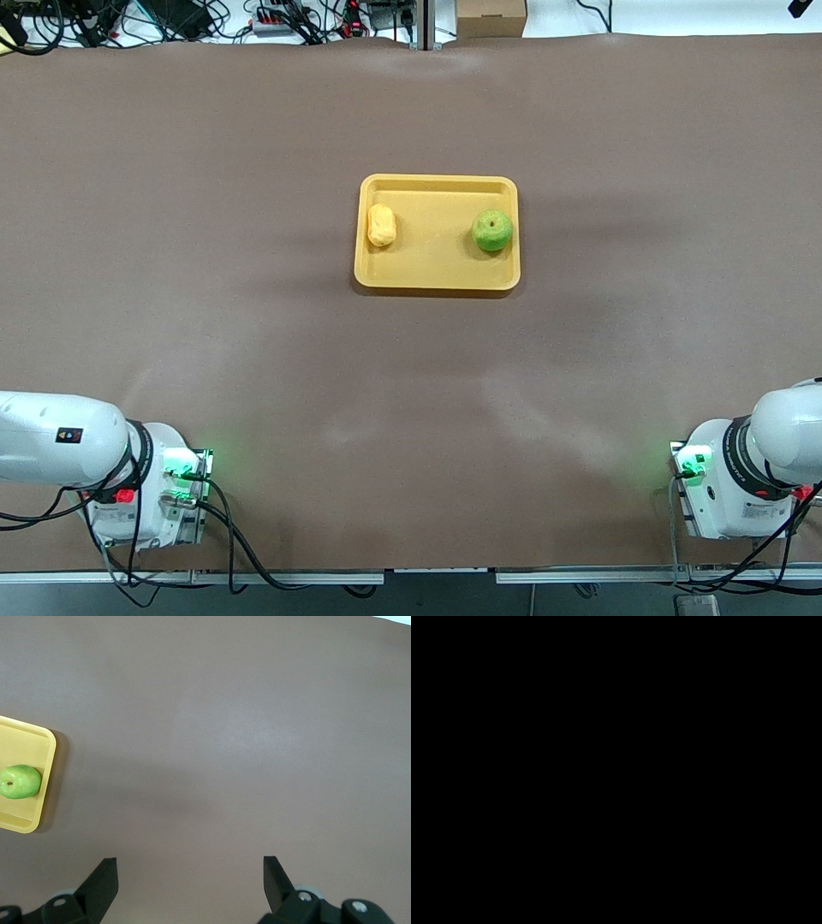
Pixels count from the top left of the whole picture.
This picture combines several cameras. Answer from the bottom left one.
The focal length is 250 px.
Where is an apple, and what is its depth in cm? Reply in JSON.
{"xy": [21, 782], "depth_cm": 54.4}
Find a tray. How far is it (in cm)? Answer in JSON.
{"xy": [43, 754], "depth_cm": 60.4}
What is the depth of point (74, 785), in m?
0.615
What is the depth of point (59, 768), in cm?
61.2
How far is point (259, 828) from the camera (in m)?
0.618
